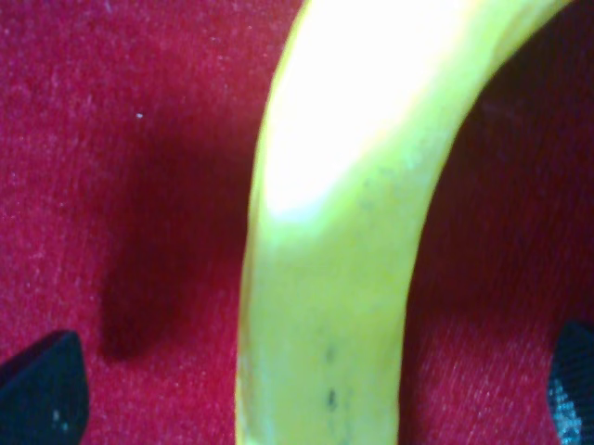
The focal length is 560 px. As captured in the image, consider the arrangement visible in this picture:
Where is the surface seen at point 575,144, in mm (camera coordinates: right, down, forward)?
(58, -16, 118)

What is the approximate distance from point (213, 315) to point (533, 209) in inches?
2.91

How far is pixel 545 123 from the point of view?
0.385 feet

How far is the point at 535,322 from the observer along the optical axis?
0.13 metres

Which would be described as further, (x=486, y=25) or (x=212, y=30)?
(x=212, y=30)

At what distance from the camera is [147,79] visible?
0.12 meters

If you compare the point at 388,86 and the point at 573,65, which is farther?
the point at 573,65

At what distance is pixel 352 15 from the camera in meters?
0.08

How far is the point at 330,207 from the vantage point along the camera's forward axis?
0.293ft

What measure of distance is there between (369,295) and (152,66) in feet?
0.21

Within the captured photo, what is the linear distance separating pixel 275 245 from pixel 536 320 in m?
0.07

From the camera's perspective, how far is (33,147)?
0.398 feet

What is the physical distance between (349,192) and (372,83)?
1.7 cm

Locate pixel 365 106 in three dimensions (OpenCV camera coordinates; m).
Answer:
(0.011, -0.017, 0.086)

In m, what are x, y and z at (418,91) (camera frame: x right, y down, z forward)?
(0.018, -0.019, 0.086)

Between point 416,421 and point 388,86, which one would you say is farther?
point 416,421

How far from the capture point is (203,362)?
13.2 cm

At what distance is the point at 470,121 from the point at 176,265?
7.0 centimetres

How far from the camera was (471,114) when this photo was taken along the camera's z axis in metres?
0.12

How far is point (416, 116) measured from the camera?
0.09 m

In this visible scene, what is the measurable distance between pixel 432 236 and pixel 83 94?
8.0 centimetres
